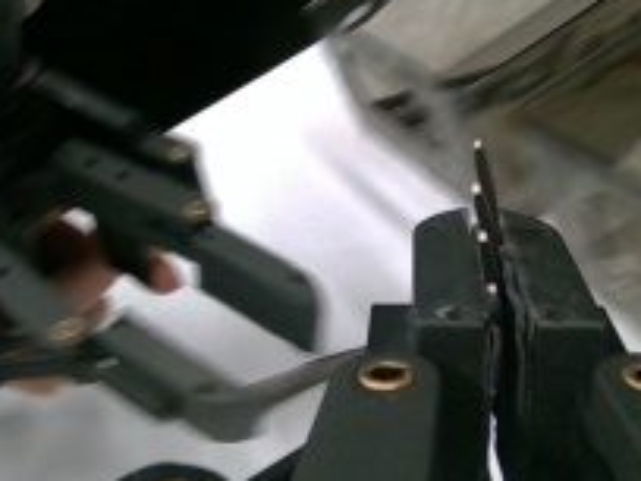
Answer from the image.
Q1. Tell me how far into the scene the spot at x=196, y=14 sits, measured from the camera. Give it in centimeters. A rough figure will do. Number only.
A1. 65

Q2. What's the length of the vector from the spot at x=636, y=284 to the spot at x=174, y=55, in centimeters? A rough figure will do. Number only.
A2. 54

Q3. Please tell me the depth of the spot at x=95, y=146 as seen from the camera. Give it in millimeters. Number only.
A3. 218

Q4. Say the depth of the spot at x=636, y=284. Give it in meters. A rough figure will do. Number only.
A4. 0.20

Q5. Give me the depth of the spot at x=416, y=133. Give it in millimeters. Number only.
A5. 309

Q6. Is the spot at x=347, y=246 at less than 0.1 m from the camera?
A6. Nope.

